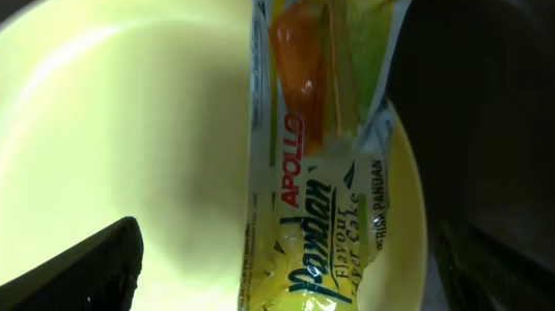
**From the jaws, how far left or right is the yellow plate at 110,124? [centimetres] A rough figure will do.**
7 centimetres left.

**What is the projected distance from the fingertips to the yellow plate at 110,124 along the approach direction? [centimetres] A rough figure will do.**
5 centimetres.

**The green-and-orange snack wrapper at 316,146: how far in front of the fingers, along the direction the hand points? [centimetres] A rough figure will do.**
2 centimetres.

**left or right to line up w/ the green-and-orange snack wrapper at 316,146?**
Right.

